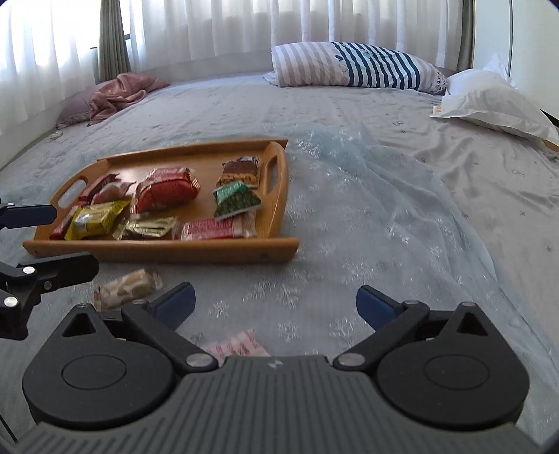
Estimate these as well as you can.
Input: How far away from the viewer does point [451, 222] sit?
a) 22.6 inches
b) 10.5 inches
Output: b)
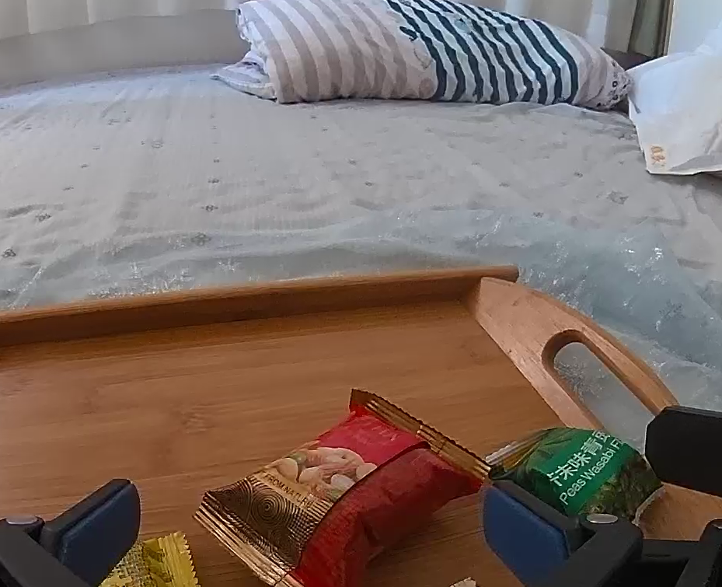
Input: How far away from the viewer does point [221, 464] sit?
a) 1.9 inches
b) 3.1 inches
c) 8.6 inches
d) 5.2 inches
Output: c)
